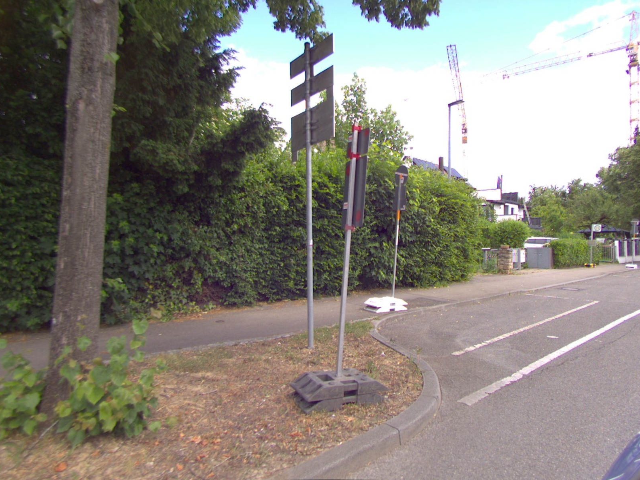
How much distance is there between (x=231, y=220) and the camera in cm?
809

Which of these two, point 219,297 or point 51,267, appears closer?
point 51,267

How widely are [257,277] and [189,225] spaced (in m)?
1.89

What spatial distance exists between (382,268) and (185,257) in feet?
16.9

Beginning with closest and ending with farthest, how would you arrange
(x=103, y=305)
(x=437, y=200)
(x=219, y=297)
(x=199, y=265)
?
(x=103, y=305) → (x=199, y=265) → (x=219, y=297) → (x=437, y=200)

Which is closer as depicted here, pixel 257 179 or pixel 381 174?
pixel 257 179

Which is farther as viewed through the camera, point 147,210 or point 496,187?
point 496,187

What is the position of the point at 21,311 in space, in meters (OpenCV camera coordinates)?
(-4.12, 0.94, 5.62)

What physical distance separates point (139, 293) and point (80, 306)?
1209 mm

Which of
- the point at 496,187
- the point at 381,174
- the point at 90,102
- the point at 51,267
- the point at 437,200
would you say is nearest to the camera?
the point at 90,102

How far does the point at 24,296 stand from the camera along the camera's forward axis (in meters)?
5.67

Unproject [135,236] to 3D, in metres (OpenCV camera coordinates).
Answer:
(-3.01, -0.05, 6.60)

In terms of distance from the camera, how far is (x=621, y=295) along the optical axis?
11111mm

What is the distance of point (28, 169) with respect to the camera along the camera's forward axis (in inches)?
225

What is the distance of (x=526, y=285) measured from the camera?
1293 cm

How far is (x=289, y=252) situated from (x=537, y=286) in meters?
8.99

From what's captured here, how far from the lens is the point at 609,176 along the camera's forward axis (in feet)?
190

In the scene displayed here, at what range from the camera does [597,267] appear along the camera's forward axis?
21.7 m

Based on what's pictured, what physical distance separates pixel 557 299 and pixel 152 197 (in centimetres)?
986

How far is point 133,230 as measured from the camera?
681 cm

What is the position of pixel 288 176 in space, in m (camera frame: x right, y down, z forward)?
(-0.68, -1.32, 8.59)

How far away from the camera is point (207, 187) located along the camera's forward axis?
7095mm

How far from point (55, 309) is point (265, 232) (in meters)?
3.86
